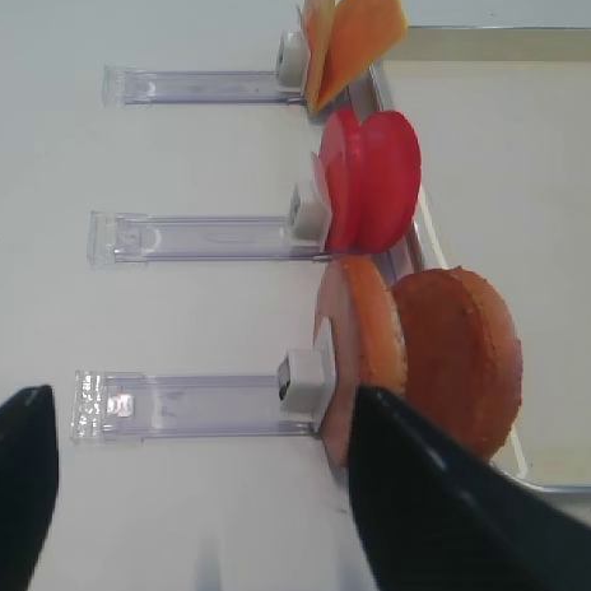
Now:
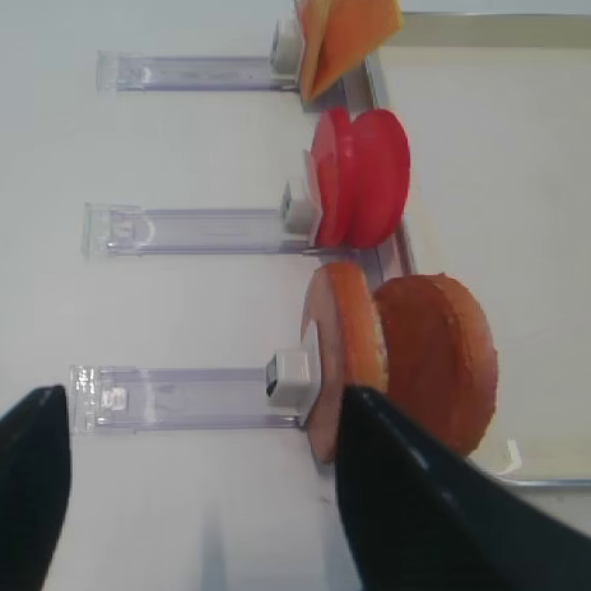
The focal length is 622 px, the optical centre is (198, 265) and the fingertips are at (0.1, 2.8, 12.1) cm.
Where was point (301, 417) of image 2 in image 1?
[315, 423]
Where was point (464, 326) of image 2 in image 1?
[484, 316]
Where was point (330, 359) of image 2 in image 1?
[345, 354]
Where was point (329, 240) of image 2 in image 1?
[339, 243]
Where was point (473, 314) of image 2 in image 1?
[493, 303]
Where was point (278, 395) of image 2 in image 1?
[291, 398]
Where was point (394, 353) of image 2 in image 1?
[412, 347]
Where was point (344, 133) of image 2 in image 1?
[353, 132]
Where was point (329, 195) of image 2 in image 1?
[338, 197]
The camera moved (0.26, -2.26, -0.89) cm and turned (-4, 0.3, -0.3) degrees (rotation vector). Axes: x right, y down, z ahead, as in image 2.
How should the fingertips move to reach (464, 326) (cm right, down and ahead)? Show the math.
Same point in image 1: (484, 316)
Lens distortion: small
Corrected for the turn = (484, 316) rotated by (4, -0.3, 0.3) degrees = (479, 274)
Shift in y = 274 - 326 = -52 px
Pixels from centre = 274 - 265 = 9 px
Depth = (focal length × move down - pixels from centre × move ahead) / shift = (622 × (-2.26) - 9 × (-0.89)) / (-52) = (-1405.72 - (-8.01)) / (-52) = -1397.71 / (-52) = 26.9 cm
Right of the camera = (x - centre x) × depth / focal length = (464 - 198) × 26.9 / 622 = 11.5 cm
Down from the camera = (y - centre y) × depth / focal length = (326 - 265) × 26.9 / 622 = 2.6 cm
From the fingertips = (right, down, depth) - fingertips = (11.5, 2.6, 26.9) - (0.1, 2.8, 12.1) = (11.4, -0.2, 14.8) cm
Between the fingers? no
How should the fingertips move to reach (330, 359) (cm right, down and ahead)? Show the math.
Same point in image 1: (345, 354)
Lens distortion: small
Corrected for the turn = (345, 354) rotated by (4, -0.3, 0.3) degrees = (340, 311)
Shift in y = 311 - 359 = -48 px
Pixels from centre = 311 - 265 = 46 px
Depth = (focal length × move down - pixels from centre × move ahead) / shift = (622 × (-2.26) - 46 × (-0.89)) / (-48) = (-1405.72 - (-40.94)) / (-48) = -1364.78 / (-48) = 28.4 cm
Right of the camera = (x - centre x) × depth / focal length = (330 - 198) × 28.4 / 622 = 6.0 cm
Down from the camera = (y - centre y) × depth / focal length = (359 - 265) × 28.4 / 622 = 4.3 cm
From the fingertips = (right, down, depth) - fingertips = (6.0, 4.3, 28.4) - (0.1, 2.8, 12.1) = (5.9, 1.5, 16.3) cm
Between the fingers? no
